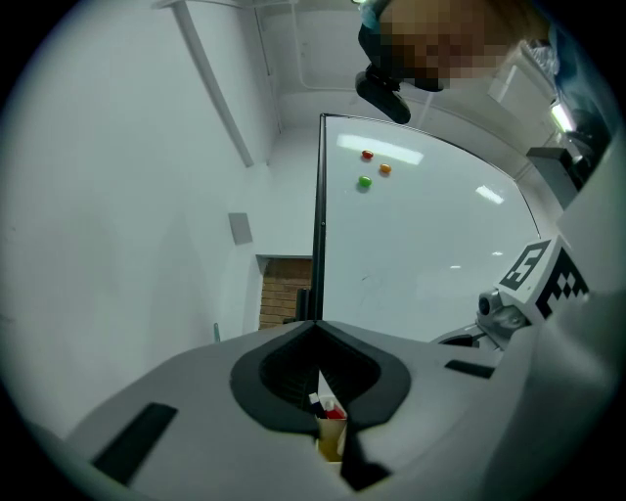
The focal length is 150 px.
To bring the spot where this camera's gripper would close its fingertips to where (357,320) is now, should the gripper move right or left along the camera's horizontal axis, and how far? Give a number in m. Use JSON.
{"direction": "right", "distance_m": 0.057}

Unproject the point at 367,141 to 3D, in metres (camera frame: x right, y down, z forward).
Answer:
(0.149, -0.304, 0.341)

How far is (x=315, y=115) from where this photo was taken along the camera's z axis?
1.365m

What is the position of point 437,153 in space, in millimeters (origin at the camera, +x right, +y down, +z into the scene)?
(408, -322, 347)

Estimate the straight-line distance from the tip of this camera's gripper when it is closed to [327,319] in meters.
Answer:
0.106

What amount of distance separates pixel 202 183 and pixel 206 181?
3.3 centimetres

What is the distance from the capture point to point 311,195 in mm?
1131

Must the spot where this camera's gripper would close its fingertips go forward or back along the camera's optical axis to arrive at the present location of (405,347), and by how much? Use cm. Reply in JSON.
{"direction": "back", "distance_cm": 5.7}

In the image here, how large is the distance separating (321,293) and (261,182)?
3.540 ft

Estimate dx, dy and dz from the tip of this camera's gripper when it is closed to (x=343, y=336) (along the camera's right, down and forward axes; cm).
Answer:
(1.0, -0.3, -3.1)

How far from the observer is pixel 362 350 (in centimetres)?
6.0

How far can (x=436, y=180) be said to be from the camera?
0.300m

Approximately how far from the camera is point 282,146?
1.367m

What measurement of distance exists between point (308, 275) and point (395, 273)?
884mm

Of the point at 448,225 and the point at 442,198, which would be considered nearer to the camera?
the point at 448,225

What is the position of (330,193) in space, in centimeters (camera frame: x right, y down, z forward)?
(3.2, -11.3, 27.7)

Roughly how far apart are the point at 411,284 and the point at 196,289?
0.850m

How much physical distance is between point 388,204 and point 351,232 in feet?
0.352

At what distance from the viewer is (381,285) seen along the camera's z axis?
22.0 centimetres

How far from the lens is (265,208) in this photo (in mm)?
1096

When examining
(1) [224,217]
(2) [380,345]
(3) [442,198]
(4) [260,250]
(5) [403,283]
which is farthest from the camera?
(4) [260,250]

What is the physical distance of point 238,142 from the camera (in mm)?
843

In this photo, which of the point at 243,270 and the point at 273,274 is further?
the point at 273,274

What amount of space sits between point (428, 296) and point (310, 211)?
974mm

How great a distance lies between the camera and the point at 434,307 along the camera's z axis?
0.673 ft

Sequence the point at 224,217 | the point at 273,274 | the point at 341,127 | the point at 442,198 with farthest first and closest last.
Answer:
the point at 273,274, the point at 224,217, the point at 341,127, the point at 442,198

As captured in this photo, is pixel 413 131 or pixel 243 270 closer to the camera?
pixel 413 131
